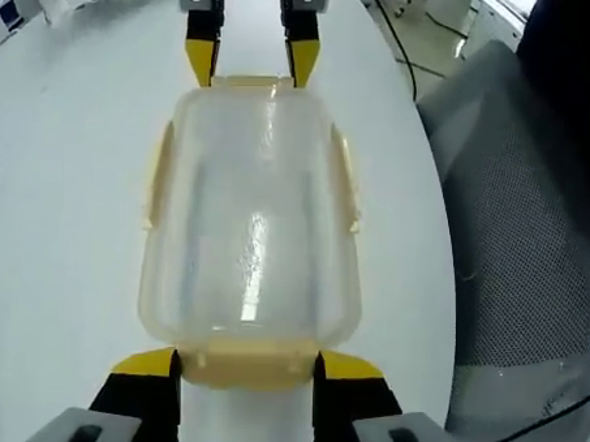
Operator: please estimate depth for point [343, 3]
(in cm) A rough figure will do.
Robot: About 50cm.
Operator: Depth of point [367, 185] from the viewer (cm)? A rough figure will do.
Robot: About 28cm.
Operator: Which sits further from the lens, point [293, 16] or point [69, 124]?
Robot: Point [69, 124].
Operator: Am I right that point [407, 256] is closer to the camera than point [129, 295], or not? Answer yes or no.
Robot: No.
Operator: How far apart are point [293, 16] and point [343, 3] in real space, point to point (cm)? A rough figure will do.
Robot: About 53cm.
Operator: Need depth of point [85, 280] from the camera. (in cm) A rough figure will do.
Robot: About 19cm.
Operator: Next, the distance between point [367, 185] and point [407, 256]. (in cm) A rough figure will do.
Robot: About 8cm.
